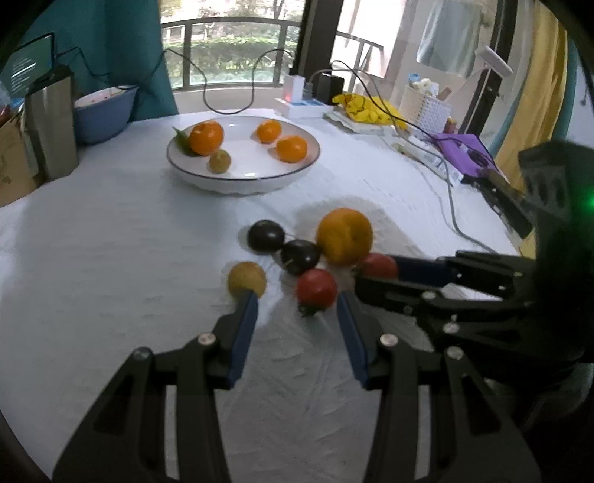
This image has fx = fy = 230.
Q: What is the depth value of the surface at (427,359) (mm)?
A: The surface at (427,359) sits about 65 millimetres away.
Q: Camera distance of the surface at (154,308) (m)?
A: About 0.126 metres.
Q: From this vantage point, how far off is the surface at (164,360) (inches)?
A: Looks like 2.5 inches.
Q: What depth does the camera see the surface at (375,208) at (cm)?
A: Its depth is about 23.3 centimetres.
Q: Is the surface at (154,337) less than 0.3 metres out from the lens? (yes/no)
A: Yes.
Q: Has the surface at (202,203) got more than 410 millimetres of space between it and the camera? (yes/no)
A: No.
